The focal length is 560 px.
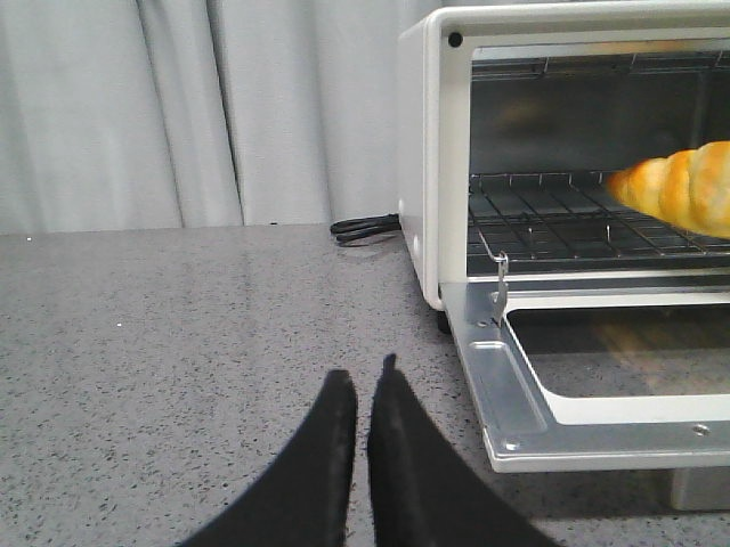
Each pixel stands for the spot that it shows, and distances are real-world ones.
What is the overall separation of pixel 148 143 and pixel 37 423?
1.323 feet

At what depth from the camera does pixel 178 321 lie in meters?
0.42

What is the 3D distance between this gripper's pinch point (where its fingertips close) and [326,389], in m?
0.02

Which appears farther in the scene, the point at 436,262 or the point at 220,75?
the point at 220,75

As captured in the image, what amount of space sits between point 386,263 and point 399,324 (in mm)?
131

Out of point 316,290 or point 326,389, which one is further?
point 316,290

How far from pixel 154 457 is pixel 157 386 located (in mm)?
67

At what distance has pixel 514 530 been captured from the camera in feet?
0.21

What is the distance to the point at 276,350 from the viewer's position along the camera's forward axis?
1.221 feet

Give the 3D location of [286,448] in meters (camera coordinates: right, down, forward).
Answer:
(-0.011, 0.028, 0.081)

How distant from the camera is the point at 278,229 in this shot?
25.59 inches

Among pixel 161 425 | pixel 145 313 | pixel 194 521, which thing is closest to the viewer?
pixel 194 521

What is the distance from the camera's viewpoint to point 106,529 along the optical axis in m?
0.23

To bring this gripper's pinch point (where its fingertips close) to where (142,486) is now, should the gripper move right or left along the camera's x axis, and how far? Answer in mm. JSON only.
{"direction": "left", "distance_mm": 101}

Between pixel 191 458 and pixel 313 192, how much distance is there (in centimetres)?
43.0

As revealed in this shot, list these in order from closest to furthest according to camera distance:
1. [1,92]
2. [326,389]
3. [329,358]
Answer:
[326,389]
[329,358]
[1,92]

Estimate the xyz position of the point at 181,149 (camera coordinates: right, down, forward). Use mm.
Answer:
(-211, -116, 649)

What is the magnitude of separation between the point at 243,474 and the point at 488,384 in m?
0.12

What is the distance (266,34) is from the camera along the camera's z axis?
608 millimetres

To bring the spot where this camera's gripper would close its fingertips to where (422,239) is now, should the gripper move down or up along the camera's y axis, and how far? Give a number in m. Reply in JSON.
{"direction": "up", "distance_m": 0.040}

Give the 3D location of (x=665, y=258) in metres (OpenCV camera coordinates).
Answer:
(0.196, 0.005, 0.371)

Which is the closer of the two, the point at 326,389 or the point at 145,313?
the point at 326,389

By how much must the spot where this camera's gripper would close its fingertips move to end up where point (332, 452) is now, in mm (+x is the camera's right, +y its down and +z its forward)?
(-4, -4, -36)

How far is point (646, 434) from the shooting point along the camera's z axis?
0.22 meters

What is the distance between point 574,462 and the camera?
210 mm

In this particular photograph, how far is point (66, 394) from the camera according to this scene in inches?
13.10

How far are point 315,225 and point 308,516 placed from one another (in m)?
0.60
